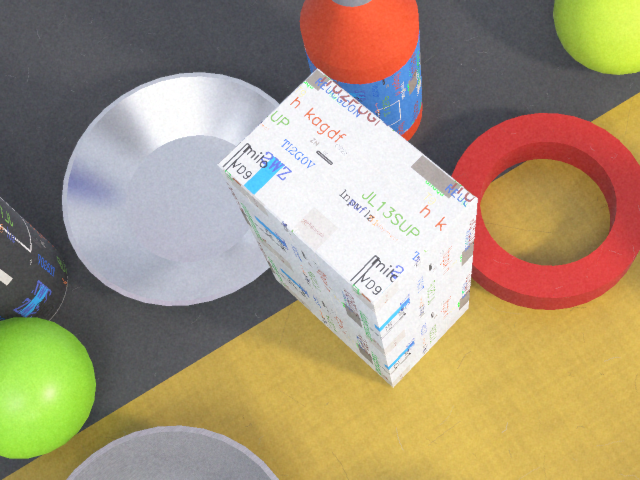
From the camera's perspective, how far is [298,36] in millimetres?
647

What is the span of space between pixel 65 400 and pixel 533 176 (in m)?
0.298

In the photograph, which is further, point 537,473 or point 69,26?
point 69,26

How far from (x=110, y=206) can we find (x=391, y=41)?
0.212m

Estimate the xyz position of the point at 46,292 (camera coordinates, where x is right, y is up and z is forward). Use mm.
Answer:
(-159, -30, 575)

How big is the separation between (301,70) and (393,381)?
0.704 ft

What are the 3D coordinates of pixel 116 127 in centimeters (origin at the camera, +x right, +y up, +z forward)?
(-12.7, 7.0, 61.9)

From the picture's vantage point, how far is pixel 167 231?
60.6 centimetres

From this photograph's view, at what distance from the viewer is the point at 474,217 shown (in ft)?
1.424

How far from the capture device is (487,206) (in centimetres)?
59.1

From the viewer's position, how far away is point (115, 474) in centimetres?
53.7

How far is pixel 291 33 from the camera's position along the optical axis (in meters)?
0.649

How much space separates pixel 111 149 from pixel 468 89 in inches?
8.90

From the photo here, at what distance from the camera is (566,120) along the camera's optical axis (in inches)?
22.77

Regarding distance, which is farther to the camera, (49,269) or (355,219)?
(49,269)

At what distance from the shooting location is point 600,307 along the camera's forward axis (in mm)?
563

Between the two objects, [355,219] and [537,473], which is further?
[537,473]

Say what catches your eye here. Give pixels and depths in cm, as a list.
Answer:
- plate (165, 190): 61.6 cm
